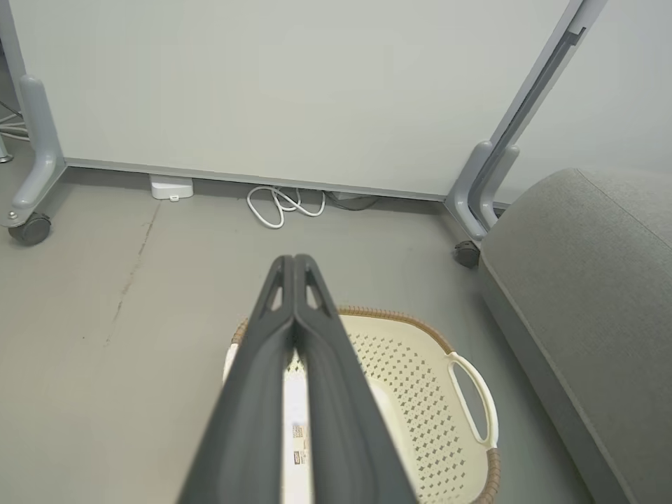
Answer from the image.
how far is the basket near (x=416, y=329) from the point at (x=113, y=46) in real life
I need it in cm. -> 68.3 centimeters
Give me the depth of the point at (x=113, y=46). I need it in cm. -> 53.9 centimeters
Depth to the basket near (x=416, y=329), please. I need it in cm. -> 49.0 centimeters
